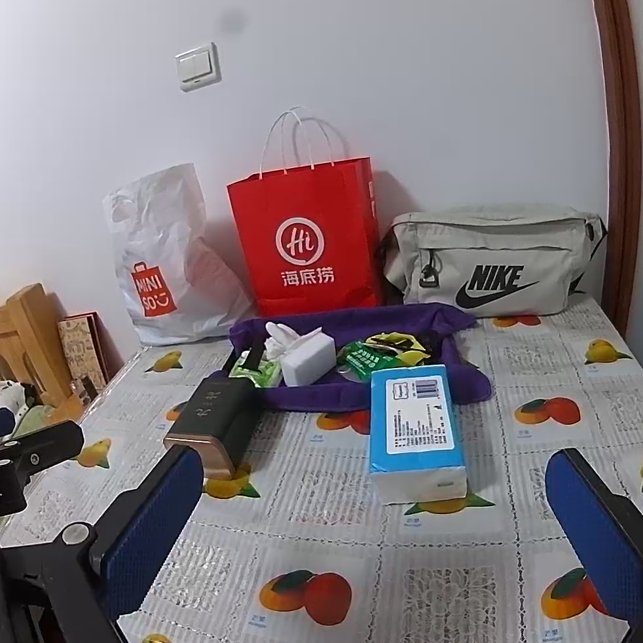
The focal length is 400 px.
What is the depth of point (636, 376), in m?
0.487
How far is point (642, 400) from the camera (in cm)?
44.3
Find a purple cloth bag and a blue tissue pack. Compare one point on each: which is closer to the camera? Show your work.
Purple cloth bag: pixel (335, 394), depth ≈ 50.4 cm
Blue tissue pack: pixel (416, 441), depth ≈ 37.8 cm
Compare the depths: 37.8 < 50.4
Closer: blue tissue pack
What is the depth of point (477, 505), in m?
0.364
